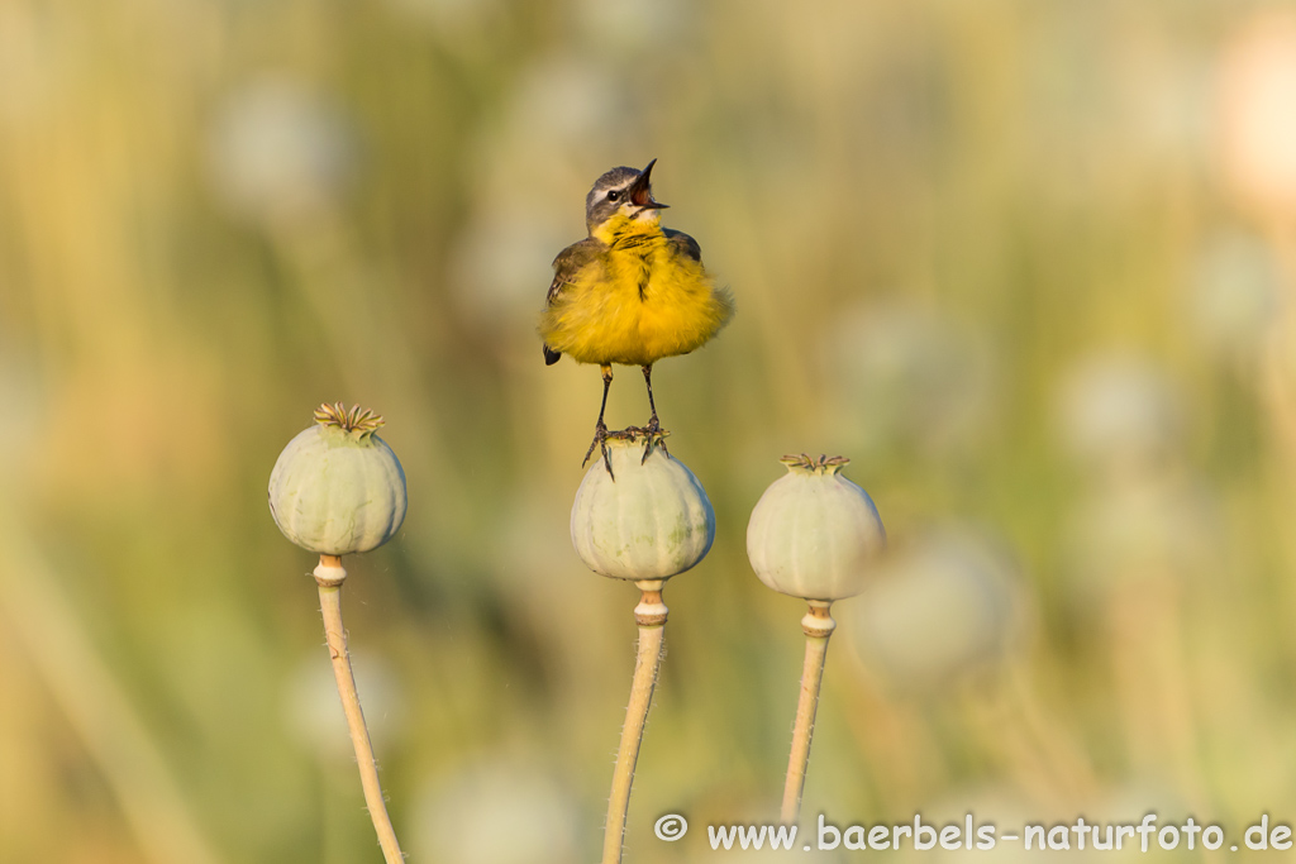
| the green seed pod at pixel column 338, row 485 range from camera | 54 cm. |
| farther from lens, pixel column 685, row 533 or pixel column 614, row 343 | Pixel column 614, row 343. |
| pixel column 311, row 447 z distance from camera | 55 cm. |
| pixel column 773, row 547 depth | 54 cm. |
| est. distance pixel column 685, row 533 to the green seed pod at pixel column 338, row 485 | 11 cm. |
